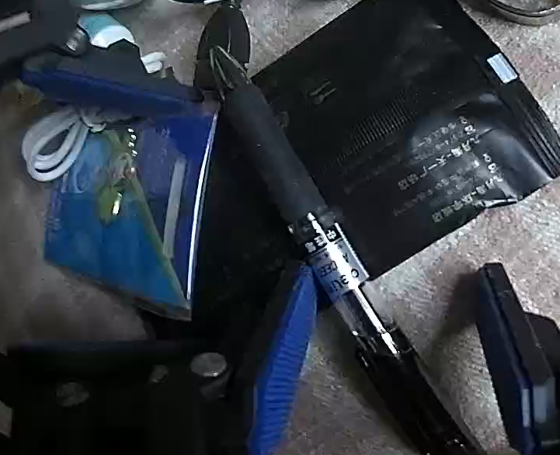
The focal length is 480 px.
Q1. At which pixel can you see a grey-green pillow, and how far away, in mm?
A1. No grey-green pillow in view, so I can't say.

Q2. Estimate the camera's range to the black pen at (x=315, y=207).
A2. 133 millimetres

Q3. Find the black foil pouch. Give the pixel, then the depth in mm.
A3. (x=416, y=114), 125 millimetres

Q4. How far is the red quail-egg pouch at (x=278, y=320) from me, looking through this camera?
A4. I don't see the red quail-egg pouch anywhere in the frame.

